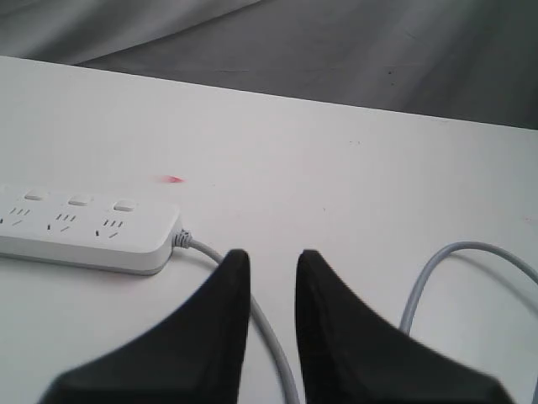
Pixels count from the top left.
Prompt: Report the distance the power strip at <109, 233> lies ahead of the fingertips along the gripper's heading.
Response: 214 millimeters

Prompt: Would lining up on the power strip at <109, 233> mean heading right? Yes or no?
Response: No

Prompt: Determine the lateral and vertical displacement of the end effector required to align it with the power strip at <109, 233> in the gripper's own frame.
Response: Left 132 millimeters and down 87 millimeters

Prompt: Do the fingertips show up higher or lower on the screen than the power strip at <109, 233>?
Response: Lower

